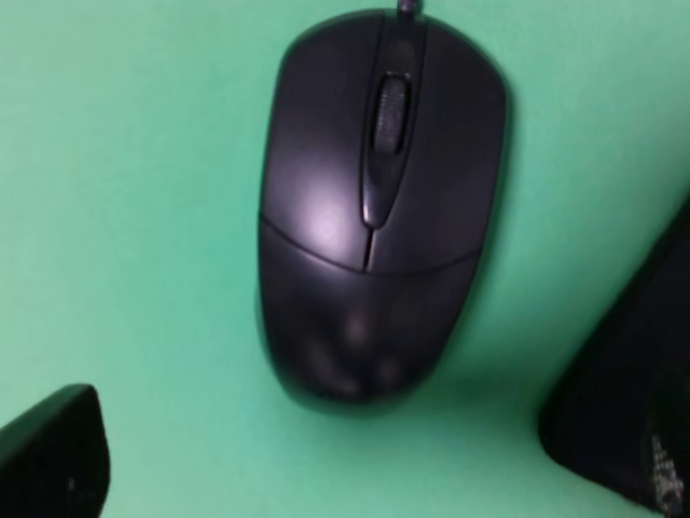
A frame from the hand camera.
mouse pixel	(377, 206)
